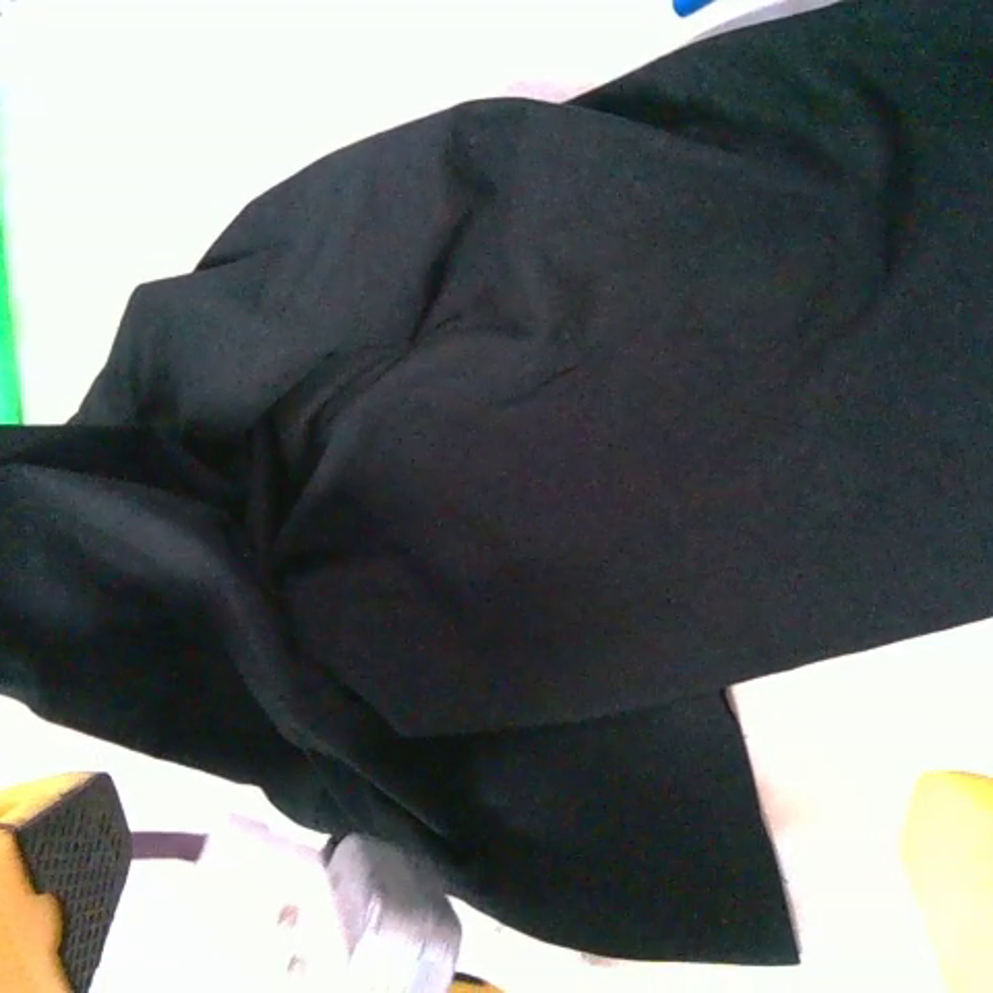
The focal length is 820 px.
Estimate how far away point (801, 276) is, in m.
0.254
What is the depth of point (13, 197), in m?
0.632
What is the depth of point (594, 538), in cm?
30.1
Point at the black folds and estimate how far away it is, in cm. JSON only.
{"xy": [551, 458], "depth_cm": 31.3}
